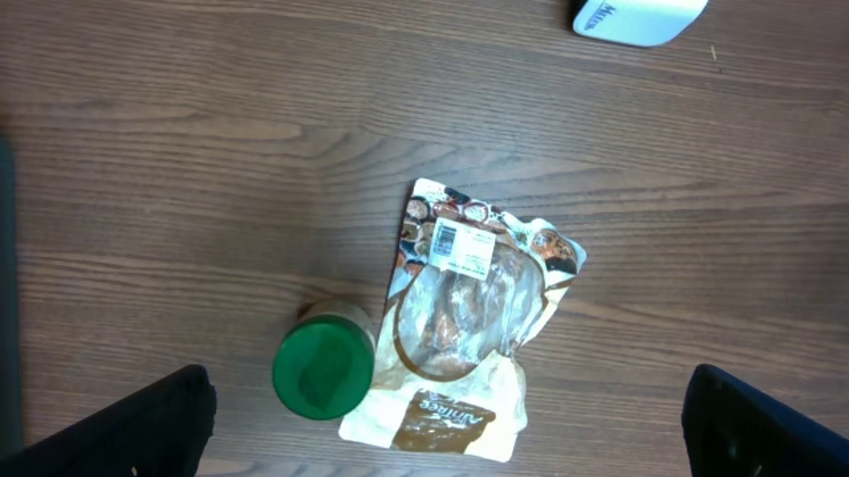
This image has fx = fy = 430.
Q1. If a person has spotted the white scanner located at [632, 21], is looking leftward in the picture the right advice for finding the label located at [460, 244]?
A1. yes

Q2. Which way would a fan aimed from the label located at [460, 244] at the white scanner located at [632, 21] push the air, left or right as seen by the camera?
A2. right

